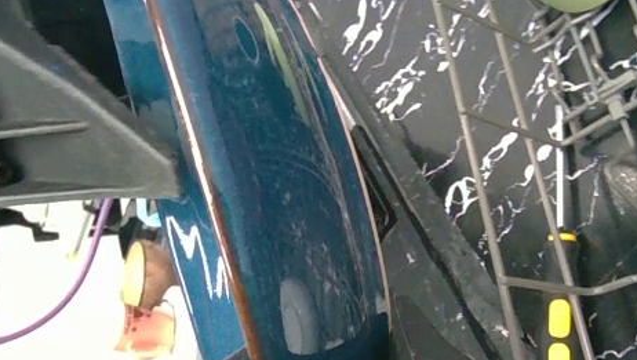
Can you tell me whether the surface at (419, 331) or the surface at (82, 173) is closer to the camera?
the surface at (419, 331)

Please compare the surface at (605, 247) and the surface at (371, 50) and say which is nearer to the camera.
the surface at (605, 247)

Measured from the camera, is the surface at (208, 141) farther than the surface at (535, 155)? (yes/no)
no

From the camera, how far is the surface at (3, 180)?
approximately 20.7 centimetres

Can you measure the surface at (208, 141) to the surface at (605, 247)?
approximately 32.2 centimetres

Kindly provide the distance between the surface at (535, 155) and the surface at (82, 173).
approximately 30.0 centimetres

